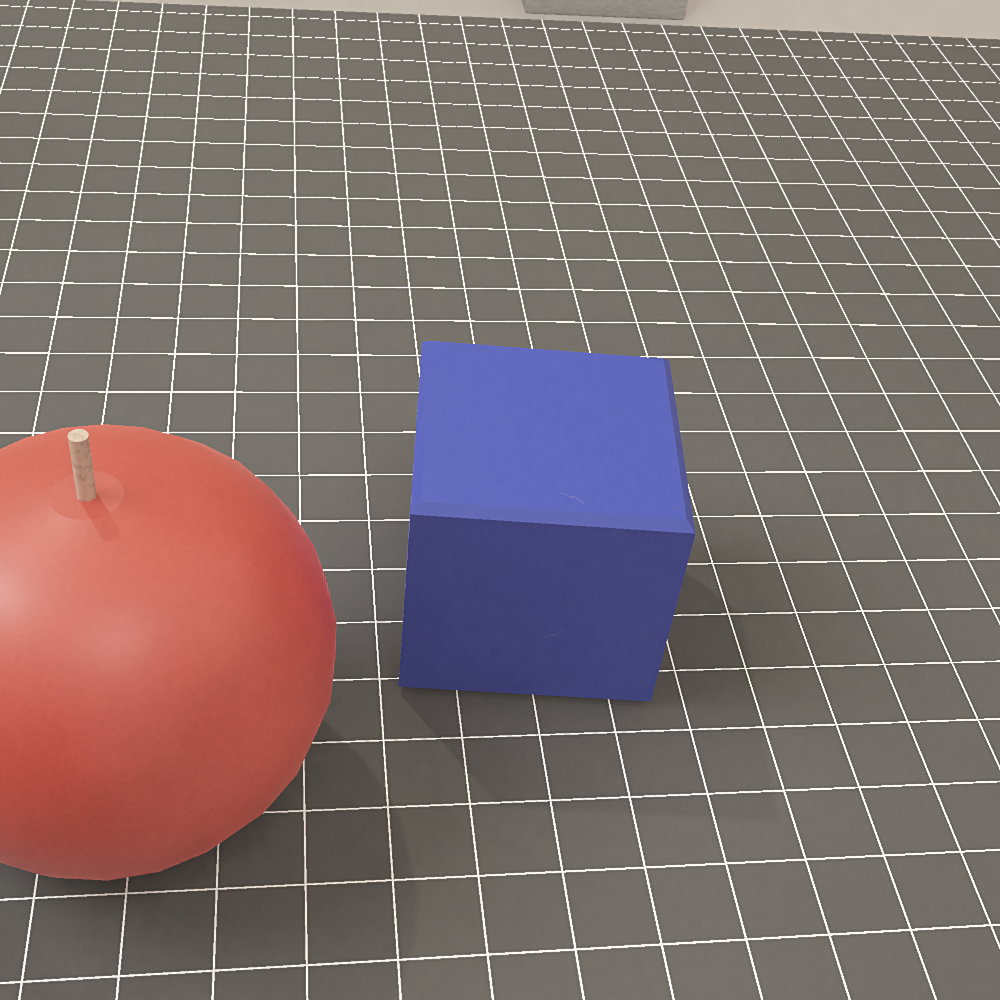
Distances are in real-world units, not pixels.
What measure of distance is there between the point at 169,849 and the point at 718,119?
29.1 centimetres

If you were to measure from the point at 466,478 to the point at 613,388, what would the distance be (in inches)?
1.39

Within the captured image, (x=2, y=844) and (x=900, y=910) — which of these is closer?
(x=2, y=844)

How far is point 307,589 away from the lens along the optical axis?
191mm

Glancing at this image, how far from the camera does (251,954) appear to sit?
19.9 cm

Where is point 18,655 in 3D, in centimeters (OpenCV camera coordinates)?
(-5.8, 1.9, 16.8)

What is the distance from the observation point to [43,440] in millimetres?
192

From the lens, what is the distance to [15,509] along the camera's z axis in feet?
0.583

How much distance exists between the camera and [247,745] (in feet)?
0.592

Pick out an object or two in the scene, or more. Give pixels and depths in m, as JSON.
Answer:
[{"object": "cube", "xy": [543, 522], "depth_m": 0.210}]

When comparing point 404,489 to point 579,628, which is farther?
point 404,489

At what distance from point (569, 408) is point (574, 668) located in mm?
44

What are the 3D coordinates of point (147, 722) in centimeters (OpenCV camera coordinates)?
(-4.4, 2.7, 17.1)

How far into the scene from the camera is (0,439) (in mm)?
274

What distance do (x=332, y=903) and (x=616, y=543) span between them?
69 mm

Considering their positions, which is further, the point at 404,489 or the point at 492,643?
the point at 404,489

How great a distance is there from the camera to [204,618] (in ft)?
0.574

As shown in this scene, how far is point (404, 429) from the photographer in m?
0.288
